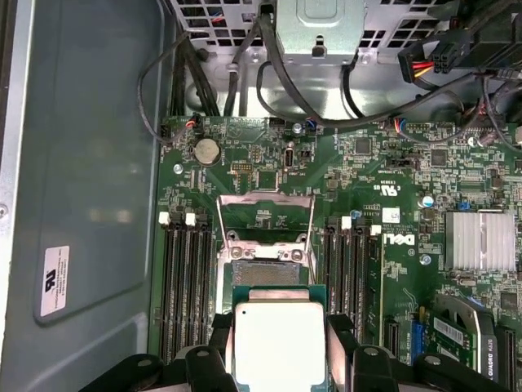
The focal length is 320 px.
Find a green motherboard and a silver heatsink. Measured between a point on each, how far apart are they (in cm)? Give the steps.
Green motherboard: pixel (360, 175), depth ≈ 25.2 cm
Silver heatsink: pixel (479, 241), depth ≈ 23.0 cm
Gap across the image ≈ 9.5 cm
Depth gap = 25.2 - 23.0 = 2.2 cm
Straight-line distance = sqrt(gap across the image^2 + depth gap^2) = sqrt(9.5^2 + 2.2^2) = 9.8 cm
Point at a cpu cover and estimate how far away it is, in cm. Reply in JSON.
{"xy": [266, 197], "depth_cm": 25.4}
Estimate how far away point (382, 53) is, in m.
0.271
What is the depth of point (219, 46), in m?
0.272
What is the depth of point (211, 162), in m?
0.256
